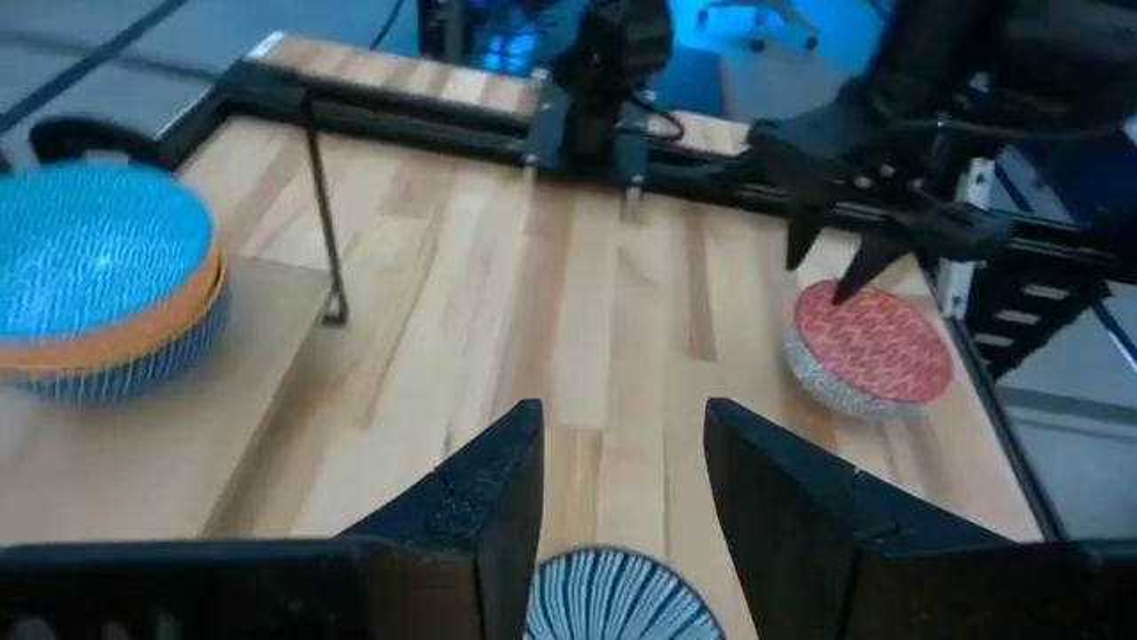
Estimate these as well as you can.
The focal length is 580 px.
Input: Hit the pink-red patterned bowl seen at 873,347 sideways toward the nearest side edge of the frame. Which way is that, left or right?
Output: right
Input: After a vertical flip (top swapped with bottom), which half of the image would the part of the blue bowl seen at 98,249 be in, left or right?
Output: left
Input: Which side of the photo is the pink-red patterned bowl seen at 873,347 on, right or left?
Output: right
